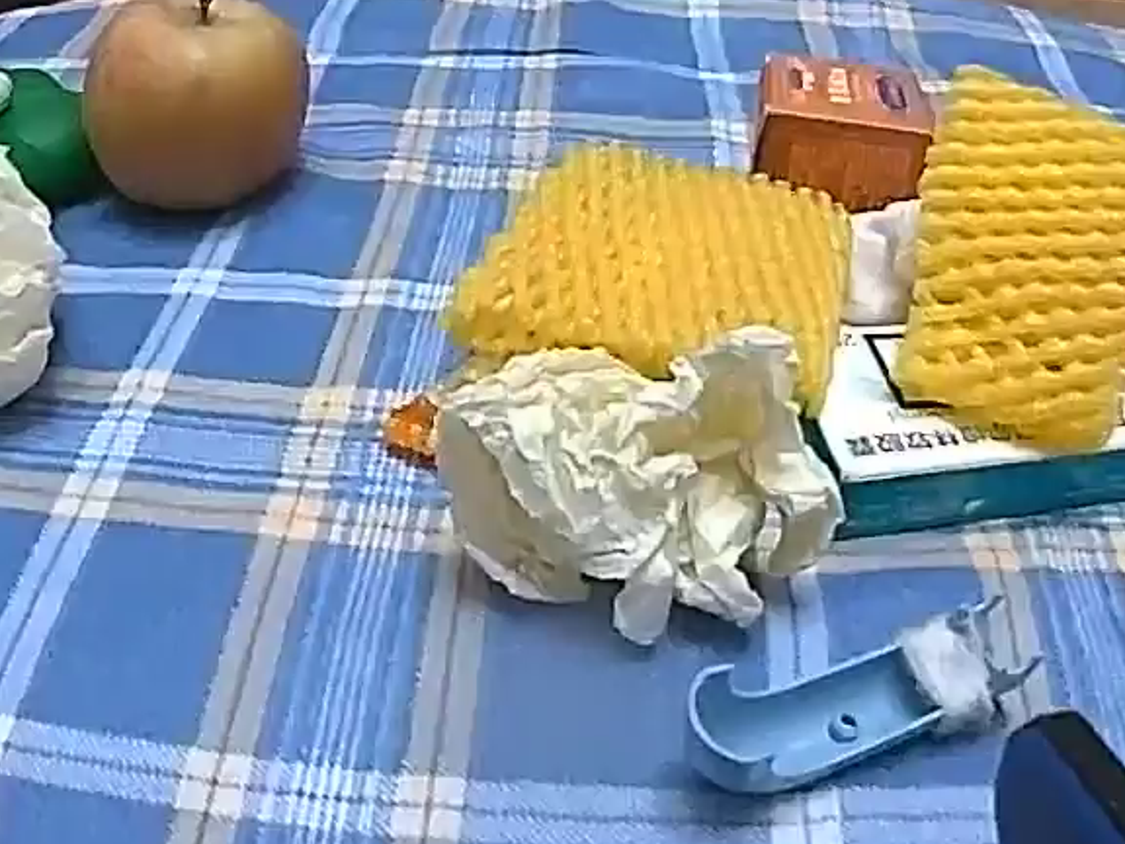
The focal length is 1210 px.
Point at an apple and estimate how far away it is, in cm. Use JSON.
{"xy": [196, 88], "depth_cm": 32.0}
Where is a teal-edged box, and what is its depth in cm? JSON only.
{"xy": [911, 467], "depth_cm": 24.0}
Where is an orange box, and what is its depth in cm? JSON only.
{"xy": [834, 124], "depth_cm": 31.5}
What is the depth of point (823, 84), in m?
0.329
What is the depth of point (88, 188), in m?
0.361
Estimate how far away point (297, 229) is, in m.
0.346
